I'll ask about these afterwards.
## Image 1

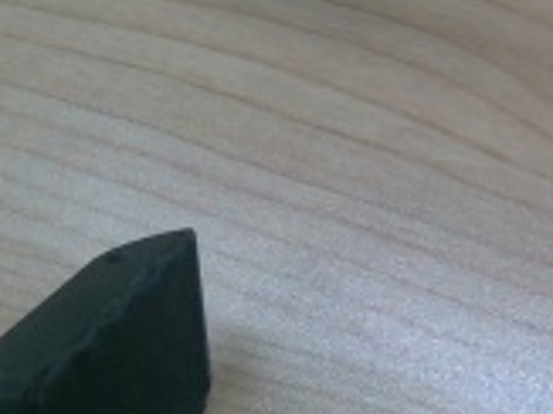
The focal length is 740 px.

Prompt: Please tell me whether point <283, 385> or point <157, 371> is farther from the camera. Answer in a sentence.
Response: Between point <283, 385> and point <157, 371>, the greater distance from the camera belongs to point <283, 385>.

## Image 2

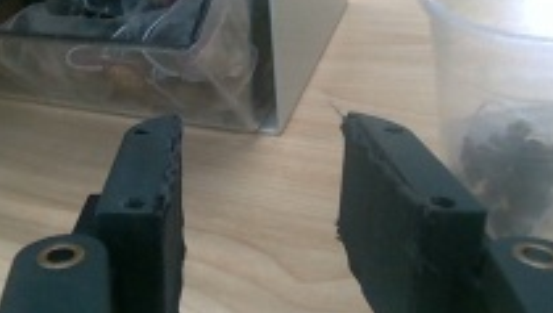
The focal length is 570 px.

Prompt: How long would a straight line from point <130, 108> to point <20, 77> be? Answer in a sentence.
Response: Measured in 3D, the distance from point <130, 108> to point <20, 77> is 62 mm.

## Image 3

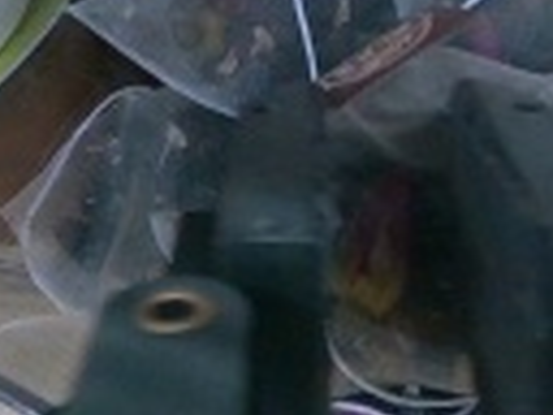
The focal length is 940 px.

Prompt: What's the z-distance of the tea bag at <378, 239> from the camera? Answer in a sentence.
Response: Relative to the camera, the tea bag at <378, 239> sits at a depth of 98 mm.

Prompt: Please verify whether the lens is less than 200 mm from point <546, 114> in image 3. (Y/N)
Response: Y

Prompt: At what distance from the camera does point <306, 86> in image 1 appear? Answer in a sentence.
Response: The camera sees point <306, 86> in image 1 at a depth of 129 mm.

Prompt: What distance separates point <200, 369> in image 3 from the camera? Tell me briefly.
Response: Point <200, 369> in image 3 is at a depth of 63 mm.

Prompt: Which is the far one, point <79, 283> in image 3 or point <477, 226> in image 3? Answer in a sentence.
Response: Checking point <79, 283> in image 3 against point <477, 226> in image 3, the farther from the camera turns out to be point <79, 283> in image 3.

